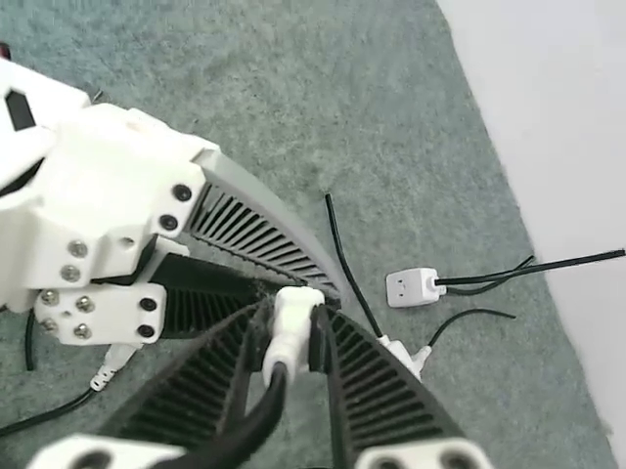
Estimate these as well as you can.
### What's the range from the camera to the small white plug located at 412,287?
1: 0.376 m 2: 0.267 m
1

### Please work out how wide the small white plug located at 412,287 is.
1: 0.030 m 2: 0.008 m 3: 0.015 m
1

